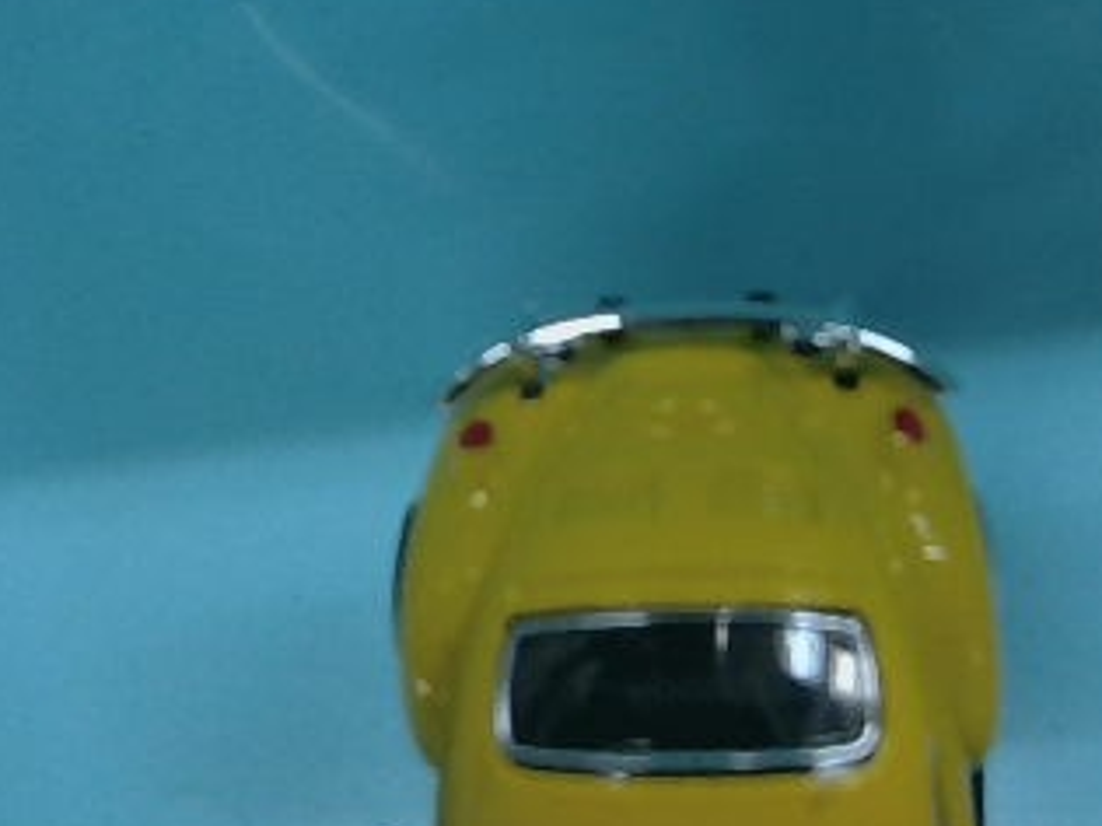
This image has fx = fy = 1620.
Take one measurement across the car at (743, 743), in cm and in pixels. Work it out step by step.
Real size ~ 5.0 cm
Edges: (418, 743), (991, 743)
Apparent size = 991 - 418 = 573 px
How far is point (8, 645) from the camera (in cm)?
21.3
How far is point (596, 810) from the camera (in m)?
0.124
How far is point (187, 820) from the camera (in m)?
0.213
